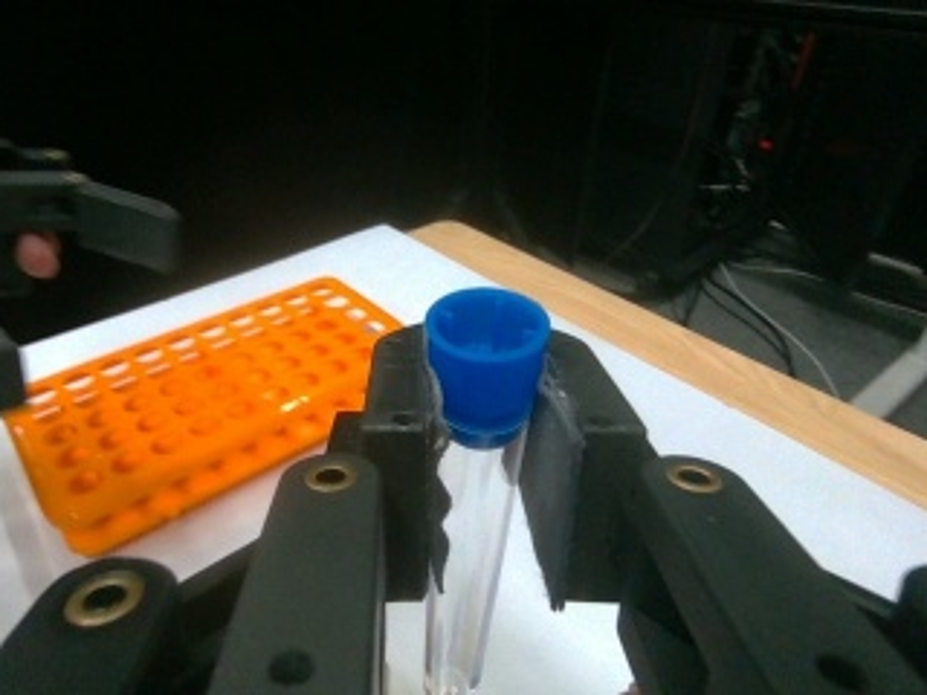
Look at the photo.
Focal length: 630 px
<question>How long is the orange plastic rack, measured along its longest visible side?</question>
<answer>0.238 m</answer>
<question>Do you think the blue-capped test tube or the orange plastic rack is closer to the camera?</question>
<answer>the blue-capped test tube</answer>
